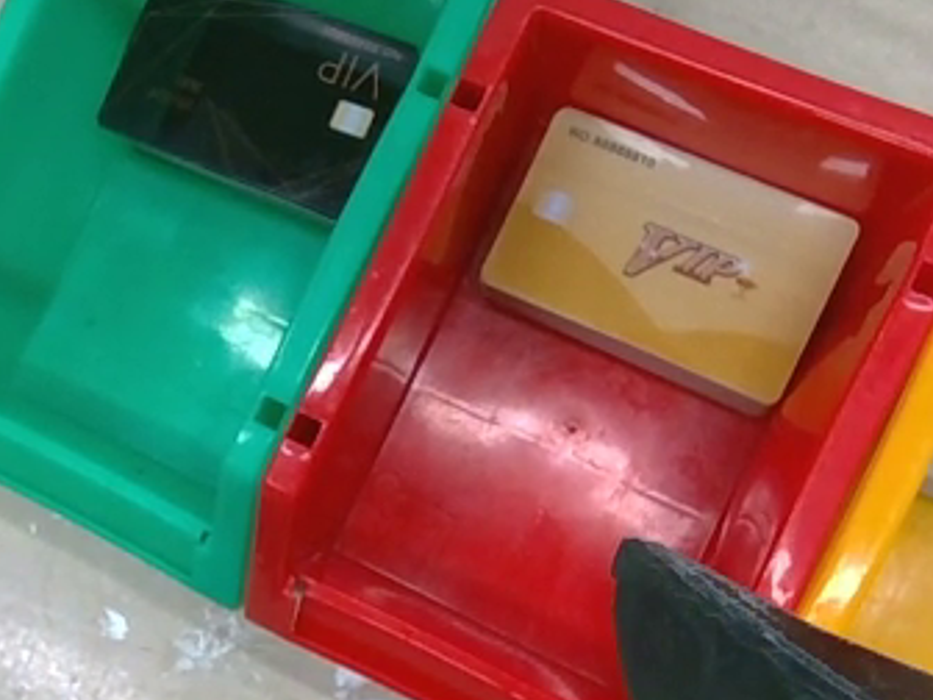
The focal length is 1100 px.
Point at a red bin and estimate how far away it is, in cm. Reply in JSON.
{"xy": [470, 459], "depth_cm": 32.9}
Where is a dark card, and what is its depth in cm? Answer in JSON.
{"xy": [267, 93], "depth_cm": 32.1}
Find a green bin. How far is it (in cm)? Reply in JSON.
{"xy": [106, 320], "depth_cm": 35.8}
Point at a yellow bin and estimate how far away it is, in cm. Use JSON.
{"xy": [923, 584], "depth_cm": 30.1}
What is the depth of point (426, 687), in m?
0.291
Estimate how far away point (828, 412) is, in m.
0.247
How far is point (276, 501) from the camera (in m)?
0.265
